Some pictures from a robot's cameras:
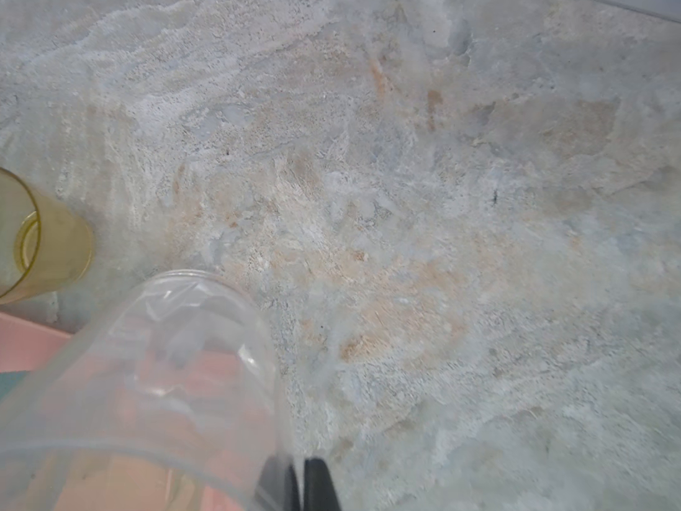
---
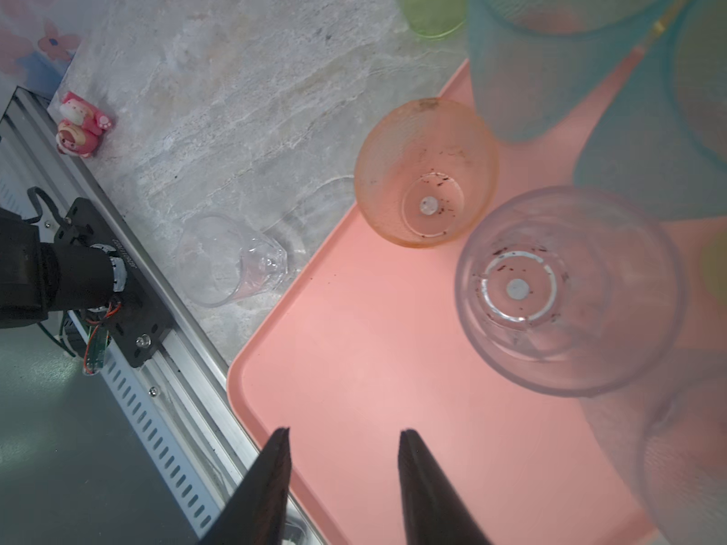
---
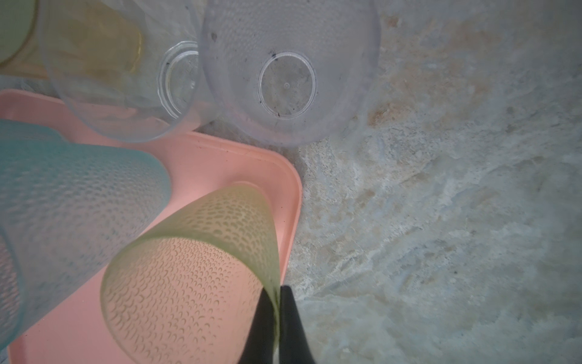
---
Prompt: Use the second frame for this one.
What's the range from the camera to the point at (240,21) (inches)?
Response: Roughly 11.6 inches from the viewpoint.

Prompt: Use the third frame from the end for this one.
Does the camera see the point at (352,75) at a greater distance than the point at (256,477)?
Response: yep

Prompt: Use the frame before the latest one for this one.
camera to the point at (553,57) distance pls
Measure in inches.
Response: 4.8 inches.

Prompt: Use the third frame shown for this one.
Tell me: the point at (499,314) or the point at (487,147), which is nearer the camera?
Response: The point at (487,147) is closer to the camera.

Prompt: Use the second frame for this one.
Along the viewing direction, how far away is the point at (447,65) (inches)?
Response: Looks like 9.5 inches.

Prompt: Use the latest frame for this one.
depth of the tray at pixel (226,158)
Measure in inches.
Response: The tray at pixel (226,158) sits about 6.8 inches away.

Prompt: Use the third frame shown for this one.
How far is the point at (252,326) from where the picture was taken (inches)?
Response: That's 2.8 inches.

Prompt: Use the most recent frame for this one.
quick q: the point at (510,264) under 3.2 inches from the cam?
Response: nope

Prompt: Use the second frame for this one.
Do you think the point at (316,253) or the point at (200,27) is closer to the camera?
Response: The point at (316,253) is nearer the lens.

